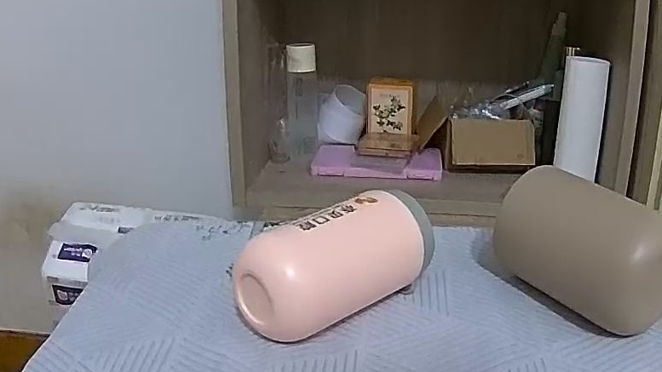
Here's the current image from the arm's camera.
**Question:** Would you mind estimating how wide the pink cup is? Tell me briefly.
**Answer:** About 5.8 cm.

**Question:** Guess how far the pink cup is from the lens. Tell me briefly.
**Answer:** Approximately 32.5 cm.

**Question:** Estimate the actual length of the pink cup. Tell me briefly.
**Answer:** Best guess, 12.1 cm.

